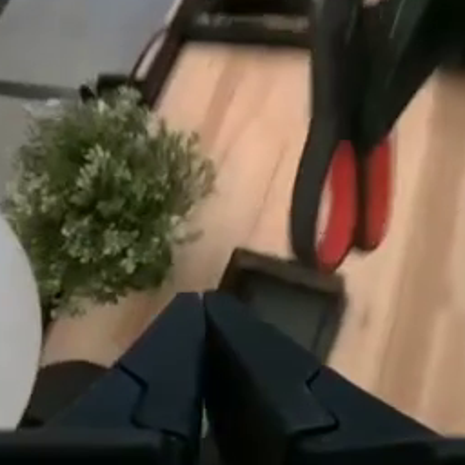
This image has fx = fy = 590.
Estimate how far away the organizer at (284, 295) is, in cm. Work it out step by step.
Real size ≈ 11.8 cm
Opposite edges: (235, 252), (341, 326)
Apparent size = √((341 − 235)² + (326 − 252)²) = 129 px
Depth = focal length × real size ÷ apparent size = 590 × 11.8 ÷ 129 = 54.0 cm
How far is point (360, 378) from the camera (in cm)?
50.8
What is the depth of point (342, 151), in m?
0.197
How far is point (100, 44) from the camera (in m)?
2.166
